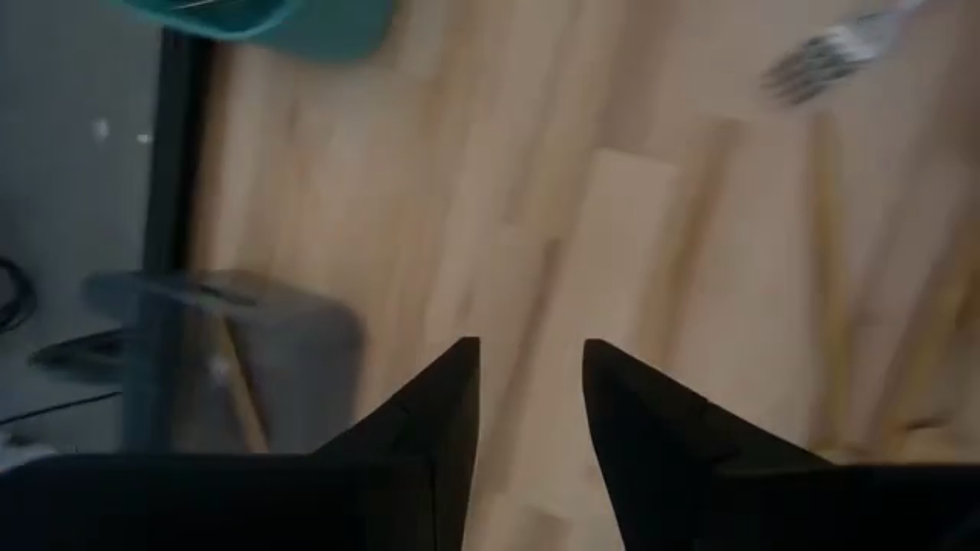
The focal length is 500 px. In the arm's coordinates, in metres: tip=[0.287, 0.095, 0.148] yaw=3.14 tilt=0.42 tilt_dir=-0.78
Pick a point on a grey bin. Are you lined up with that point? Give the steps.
Grey bin: pixel (230, 331)
Where the gripper would land: (607, 300)
Offset right in the picture ≈ -0.248 m
Offset up in the picture ≈ -0.025 m
Picture right, in the arm's axes = (cos(yaw), sin(yaw)) = (cos(3.14), sin(3.14)) = (-1.000, 0.002)
Picture up, in the arm's axes = (-sin(yaw), cos(yaw)) = (-0.002, -1.000)
Move = offset right · picture right + offset up · picture up = -0.248 · (-1.000, 0.002) + (-0.025) · (-0.002, -1.000) = (0.248, 0.025) m
Goal = tip + move = (0.287, 0.095) + (0.248, 0.025) = (0.535, 0.120) m
Length of the move = √(0.248² + 0.025²) = 0.249 m
Lined up (within 0.02 m)? 0.249 ≥ 0.02, so no
